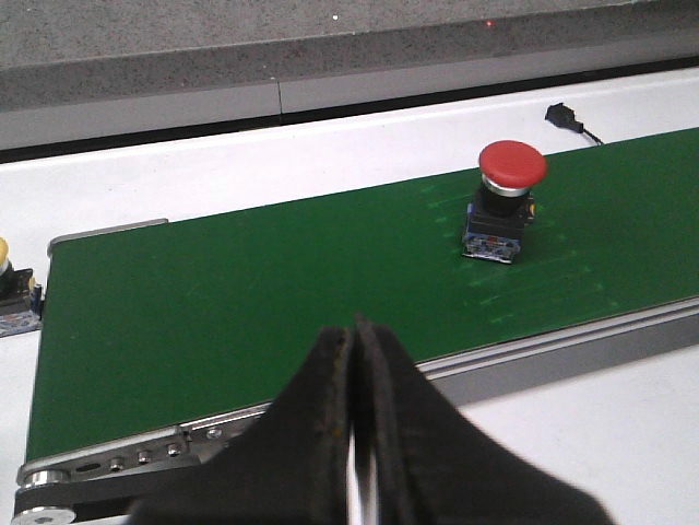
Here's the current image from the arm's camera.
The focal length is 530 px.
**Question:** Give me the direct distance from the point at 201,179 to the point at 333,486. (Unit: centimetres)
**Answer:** ~46.8cm

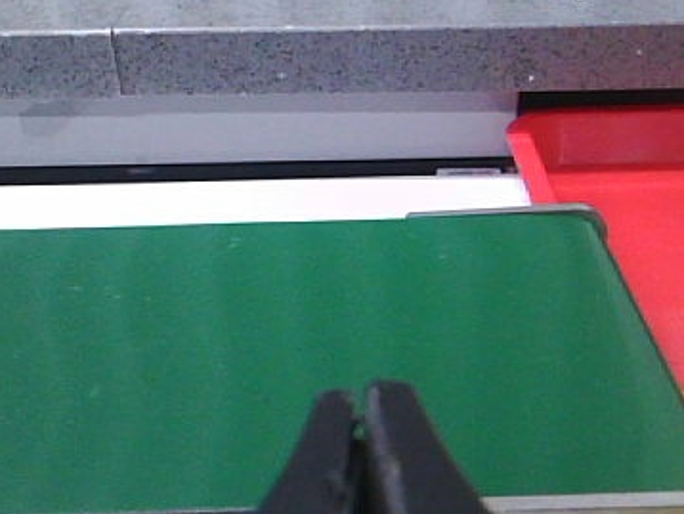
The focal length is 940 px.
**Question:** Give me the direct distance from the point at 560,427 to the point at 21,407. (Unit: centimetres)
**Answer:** ~15.8cm

